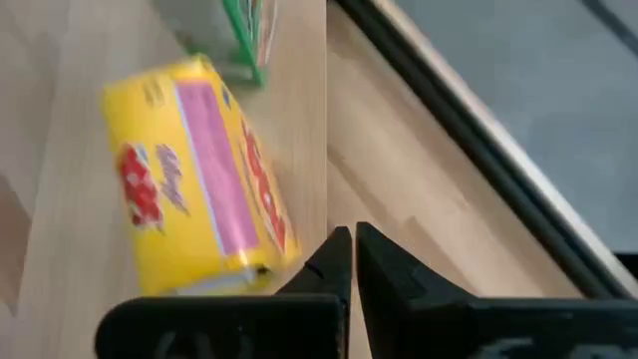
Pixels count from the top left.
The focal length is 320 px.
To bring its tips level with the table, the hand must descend 106 mm.
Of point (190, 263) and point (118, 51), point (190, 263) is higher.
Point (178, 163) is 129 mm above the table.
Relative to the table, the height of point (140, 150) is 130 mm.
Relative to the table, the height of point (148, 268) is 128 mm.
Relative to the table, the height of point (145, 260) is 128 mm.
